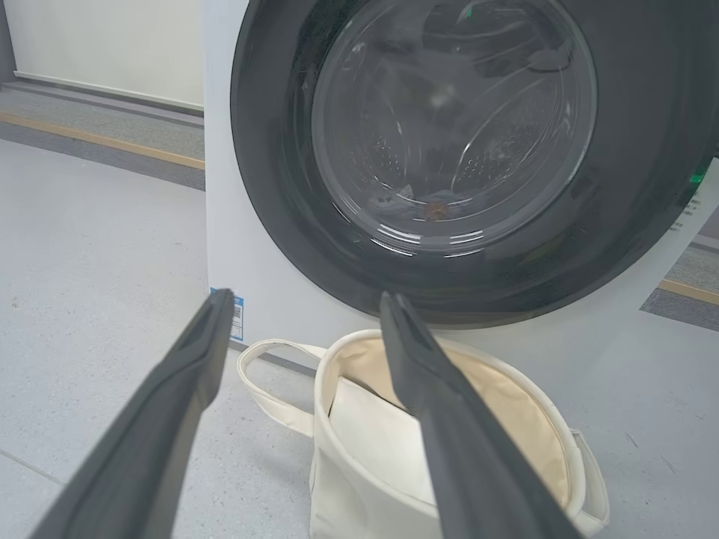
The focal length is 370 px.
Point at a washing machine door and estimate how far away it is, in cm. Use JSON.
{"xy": [635, 195], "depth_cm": 34.2}
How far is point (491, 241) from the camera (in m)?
0.455
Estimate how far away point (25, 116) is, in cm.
153.9
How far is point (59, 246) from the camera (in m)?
0.976
